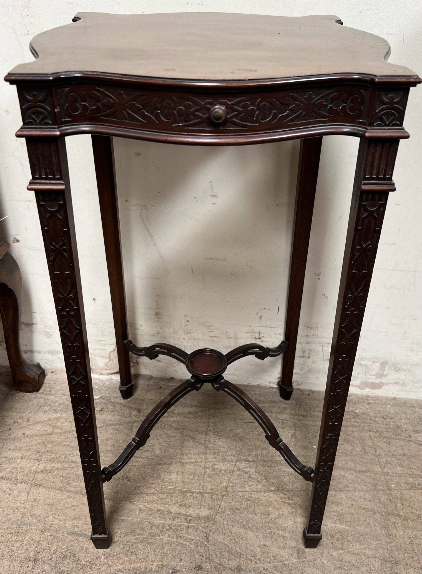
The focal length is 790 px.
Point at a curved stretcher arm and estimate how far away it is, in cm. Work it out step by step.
Location: (150, 425)
Opposite edges: (103, 481), (194, 377)
Span in the image = sqrt((194 - 103)^2 + (481 - 377)^2) = 138 px
Actual span: about 20.1 cm
Distance = focal length * actual span / span in the image = 790 * 20.1 / 138 = 115.1 cm
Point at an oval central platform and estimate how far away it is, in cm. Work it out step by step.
Location: (206, 363)
Opposite edges: (186, 363), (226, 364)
Span in the image = sqrt((226 - 186)^2 + (364 - 363)^2) = 40 px
Actual span: about 6.2 cm
Distance = focal length * actual span / span in the image = 790 * 6.2 / 40 = 122.5 cm
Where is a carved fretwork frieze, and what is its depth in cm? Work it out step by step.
Location: (201, 105)
Opposite edges: (61, 107), (367, 110)
Span in the image = sqrt((367 - 61)^2 + (110 - 107)^2) = 306 px
Actual span: about 33.2 cm
Distance = focal length * actual span / span in the image = 790 * 33.2 / 306 = 85.7 cm
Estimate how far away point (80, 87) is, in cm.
85.1
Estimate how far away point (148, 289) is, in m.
1.376
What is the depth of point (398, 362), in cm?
140.9
